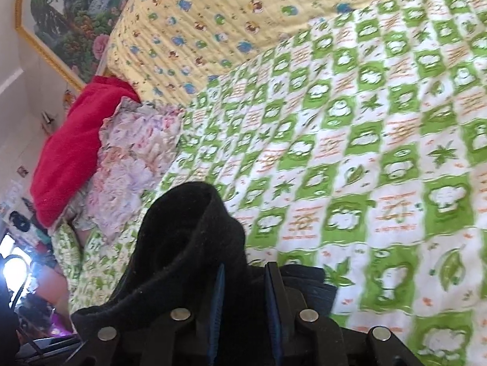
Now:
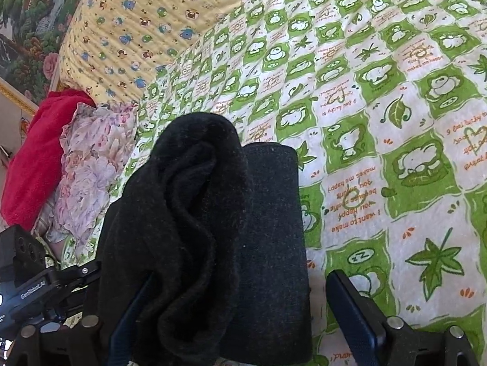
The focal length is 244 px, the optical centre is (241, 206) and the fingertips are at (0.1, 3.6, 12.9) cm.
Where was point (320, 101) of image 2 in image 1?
[377, 210]
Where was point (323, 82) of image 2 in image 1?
[386, 179]
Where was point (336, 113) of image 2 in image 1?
[390, 235]
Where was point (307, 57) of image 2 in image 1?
[374, 127]
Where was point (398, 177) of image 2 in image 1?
[417, 352]
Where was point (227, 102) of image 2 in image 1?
[277, 153]
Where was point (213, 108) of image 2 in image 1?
[261, 154]
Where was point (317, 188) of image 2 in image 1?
[343, 320]
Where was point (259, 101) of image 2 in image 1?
[312, 170]
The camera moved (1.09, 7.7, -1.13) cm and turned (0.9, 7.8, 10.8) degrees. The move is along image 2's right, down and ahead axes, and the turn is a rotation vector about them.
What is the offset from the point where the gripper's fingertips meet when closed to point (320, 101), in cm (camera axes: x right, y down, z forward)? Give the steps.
Same point in image 1: (377, 210)
Lens distortion: too large to triangulate
Estimated depth ~ 18.5 cm
Right of the camera ~ 6.7 cm
Down from the camera ~ -8.9 cm
Offset = (right, down, depth) - fingertips = (6.7, -8.9, 18.5) - (0.1, 3.6, 12.9) = (6.6, -12.5, 5.6) cm
Between the fingers? no
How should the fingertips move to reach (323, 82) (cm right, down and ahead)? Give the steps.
Same point in image 1: (386, 179)
Lens distortion: too large to triangulate
Estimated depth ~ 20.1 cm
Right of the camera ~ 7.8 cm
Down from the camera ~ -11.8 cm
Offset = (right, down, depth) - fingertips = (7.8, -11.8, 20.1) - (0.1, 3.6, 12.9) = (7.7, -15.4, 7.2) cm
Between the fingers? no
